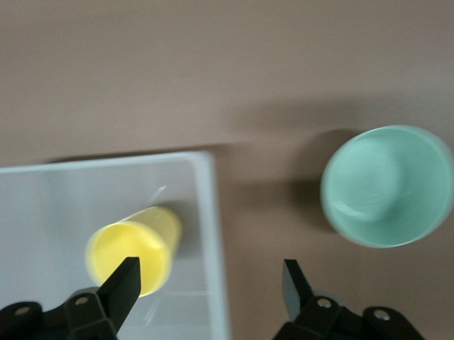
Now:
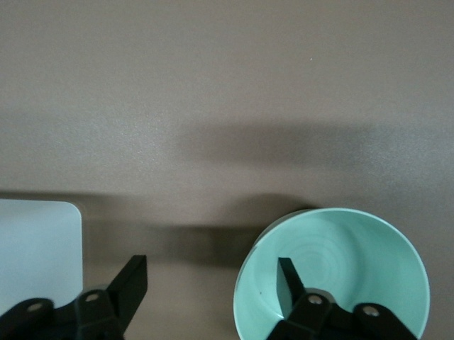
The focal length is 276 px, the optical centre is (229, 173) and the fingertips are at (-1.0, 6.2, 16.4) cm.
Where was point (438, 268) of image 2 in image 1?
out of view
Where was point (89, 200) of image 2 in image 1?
[214, 148]
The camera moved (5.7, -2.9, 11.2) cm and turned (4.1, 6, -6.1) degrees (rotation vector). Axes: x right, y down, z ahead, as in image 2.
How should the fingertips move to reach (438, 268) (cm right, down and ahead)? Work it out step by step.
Same point in image 1: out of view, so can't triangulate
Depth ≈ 21.6 cm
Right of the camera ≈ 16.5 cm
Down from the camera ≈ 7.5 cm
From the fingertips = (right, down, depth) - fingertips = (16.5, 7.5, 21.6) - (-1.0, 6.2, 16.4) = (17.5, 1.3, 5.2) cm
Would the fingertips close on that exact spot? no
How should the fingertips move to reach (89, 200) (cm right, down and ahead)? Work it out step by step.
Same point in image 1: (214, 148)
Lens distortion: small
Without the rotation = (214, 148) rotated by (-4.1, -6, 6.1) degrees = (187, 165)
Disparity in x = 187 - 89 = 98 px
Pixels from centre = 187 - 229 = -42 px
Depth = (focal length × move right - pixels from centre × move ahead) / disparity = (276 × 5.7 - (-42) × 11.2) / 98 = (1573.2 - (-470.4)) / 98 = 2043.6 / 98 = 20.9 cm
Right of the camera ≈ -10.8 cm
Down from the camera ≈ 2.1 cm
From the fingertips = (right, down, depth) - fingertips = (-10.8, 2.1, 20.9) - (-1.0, 6.2, 16.4) = (-9.8, -4.1, 4.5) cm
Would the fingertips close on that exact spot? no
